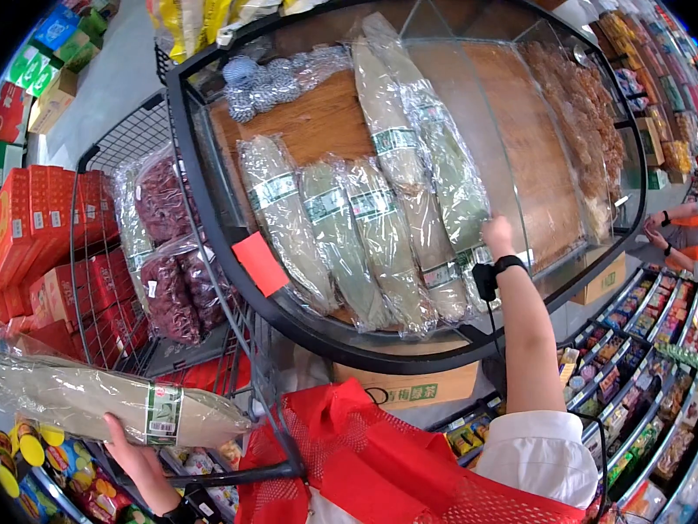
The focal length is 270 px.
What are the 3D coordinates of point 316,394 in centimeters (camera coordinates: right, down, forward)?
(-6.7, 26.3, 49.0)

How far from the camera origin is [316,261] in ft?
1.805

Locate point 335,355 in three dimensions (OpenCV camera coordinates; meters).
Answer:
(-0.023, 0.155, 0.428)

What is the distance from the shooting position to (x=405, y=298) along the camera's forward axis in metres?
0.559

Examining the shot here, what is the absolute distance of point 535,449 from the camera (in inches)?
5.42

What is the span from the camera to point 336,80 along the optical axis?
54.4 cm

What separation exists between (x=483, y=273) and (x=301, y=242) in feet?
1.166

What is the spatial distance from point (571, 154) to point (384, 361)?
0.906m

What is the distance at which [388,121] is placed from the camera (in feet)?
1.753

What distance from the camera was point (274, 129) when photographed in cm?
54.5

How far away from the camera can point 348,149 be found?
0.552 m

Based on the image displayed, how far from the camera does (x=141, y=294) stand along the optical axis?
0.636 metres

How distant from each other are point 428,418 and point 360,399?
1.250 m

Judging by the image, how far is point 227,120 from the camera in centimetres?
52.9

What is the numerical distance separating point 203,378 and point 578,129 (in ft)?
4.088

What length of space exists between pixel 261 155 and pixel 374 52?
38.7 cm

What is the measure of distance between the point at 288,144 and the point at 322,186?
0.136 m

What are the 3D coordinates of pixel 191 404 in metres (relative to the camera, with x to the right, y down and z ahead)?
(-0.204, 0.177, 0.264)
